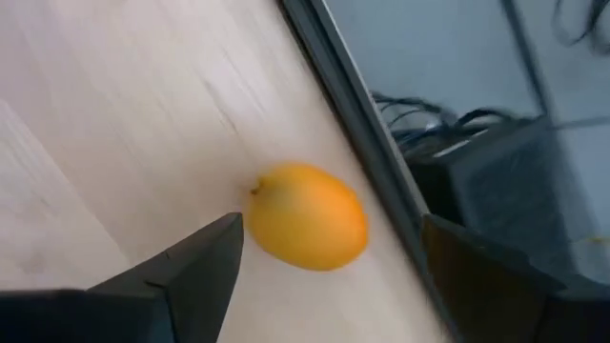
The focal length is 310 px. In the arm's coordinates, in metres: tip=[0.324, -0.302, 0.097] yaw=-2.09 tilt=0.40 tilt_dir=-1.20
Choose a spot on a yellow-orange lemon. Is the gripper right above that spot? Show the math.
Yellow-orange lemon: pixel (306, 217)
Going straight down, the gripper lands at: (302, 204)
Gap right in the picture ≈ 0.003 m
Gap up in the picture ≈ -0.007 m
Picture right, in the arm's axes = (cos(yaw), sin(yaw)) = (cos(-2.09), sin(-2.09)) = (-0.496, -0.868)
Picture up, in the arm's axes = (-sin(yaw), cos(yaw)) = (0.868, -0.496)
Move = gap right * picture right + gap up * picture up = 0.003 * (-0.496, -0.868) + (-0.007) * (0.868, -0.496) = (-0.008, 0.001) m
New position = tip + move = (0.324, -0.302) + (-0.008, 0.001) = (0.316, -0.301) m
Length of the move = sqrt((-0.008)^2 + 0.001^2) = 0.008 m
Lined up (within 0.02 m)? 0.008 < 0.02, so yes
